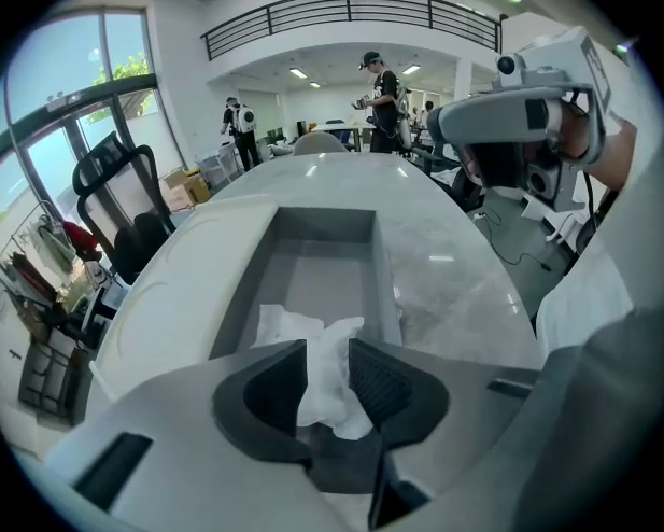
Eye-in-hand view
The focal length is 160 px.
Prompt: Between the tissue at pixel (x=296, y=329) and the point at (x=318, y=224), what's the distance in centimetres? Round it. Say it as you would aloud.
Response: Fourteen centimetres.

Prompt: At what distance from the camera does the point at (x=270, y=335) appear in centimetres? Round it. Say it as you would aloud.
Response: Fourteen centimetres.

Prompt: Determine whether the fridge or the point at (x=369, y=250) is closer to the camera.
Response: Fridge not visible.

